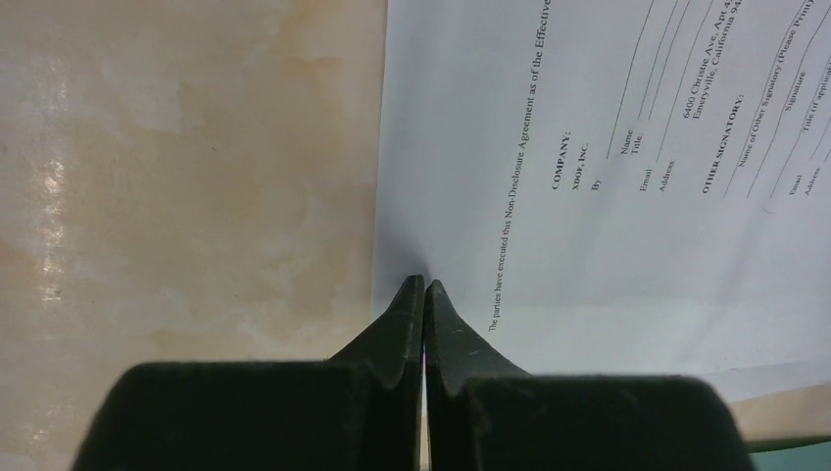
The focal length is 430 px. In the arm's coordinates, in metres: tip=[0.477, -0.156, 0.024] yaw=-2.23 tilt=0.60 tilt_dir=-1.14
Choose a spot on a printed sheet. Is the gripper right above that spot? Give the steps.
Printed sheet: pixel (608, 226)
Spot straight below the gripper: (419, 285)
Offset right in the picture: about 0.078 m
Offset up in the picture: about 0.016 m
Picture right, in the arm's axes = (cos(yaw), sin(yaw)) = (cos(-2.23), sin(-2.23)) = (-0.612, -0.790)
Picture up, in the arm's axes = (-sin(yaw), cos(yaw)) = (0.790, -0.612)
Move = offset right * picture right + offset up * picture up = 0.078 * (-0.612, -0.790) + 0.016 * (0.790, -0.612) = (-0.035, -0.071) m
New position = tip + move = (0.477, -0.156) + (-0.035, -0.071) = (0.442, -0.227) m
Distance to move = sqrt((-0.035)^2 + (-0.071)^2) = 0.079 m
Lined up (within 0.02 m)? 0.079 >= 0.02, so no
